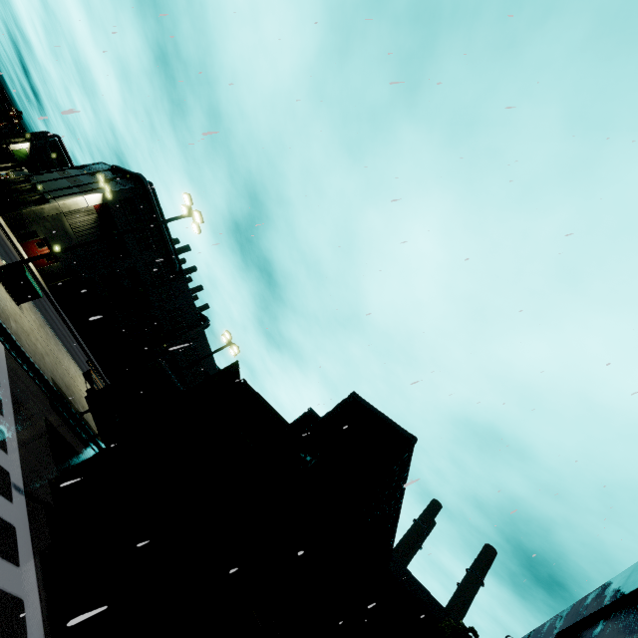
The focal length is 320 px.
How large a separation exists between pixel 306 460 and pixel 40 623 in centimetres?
533

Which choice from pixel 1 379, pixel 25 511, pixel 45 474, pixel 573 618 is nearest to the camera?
pixel 25 511

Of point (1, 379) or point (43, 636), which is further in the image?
point (1, 379)

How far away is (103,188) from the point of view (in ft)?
128

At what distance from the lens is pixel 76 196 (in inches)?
1441

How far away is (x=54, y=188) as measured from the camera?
130ft

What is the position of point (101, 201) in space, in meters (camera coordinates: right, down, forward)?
(-24.88, -13.38, 36.44)

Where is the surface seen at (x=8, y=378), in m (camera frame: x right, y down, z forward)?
(-9.49, 1.81, 9.75)

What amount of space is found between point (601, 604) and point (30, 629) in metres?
14.5

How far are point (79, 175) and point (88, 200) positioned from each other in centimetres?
1616

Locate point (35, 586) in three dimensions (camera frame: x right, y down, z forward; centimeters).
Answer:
(-484, 457, 545)

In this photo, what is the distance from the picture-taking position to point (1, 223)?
28.5 metres

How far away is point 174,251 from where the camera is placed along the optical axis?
146 feet

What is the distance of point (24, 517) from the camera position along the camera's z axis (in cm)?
631

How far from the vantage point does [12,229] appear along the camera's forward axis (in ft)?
107

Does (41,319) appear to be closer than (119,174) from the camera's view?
Yes

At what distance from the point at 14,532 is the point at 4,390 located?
499cm

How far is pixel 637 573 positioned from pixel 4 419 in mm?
17247

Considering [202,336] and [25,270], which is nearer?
[25,270]

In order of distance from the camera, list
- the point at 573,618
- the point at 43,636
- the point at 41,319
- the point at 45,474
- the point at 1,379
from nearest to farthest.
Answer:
the point at 43,636, the point at 45,474, the point at 1,379, the point at 573,618, the point at 41,319

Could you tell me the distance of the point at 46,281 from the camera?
36188 mm

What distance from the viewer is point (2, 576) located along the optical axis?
4.85 metres

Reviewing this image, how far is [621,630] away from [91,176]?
202ft
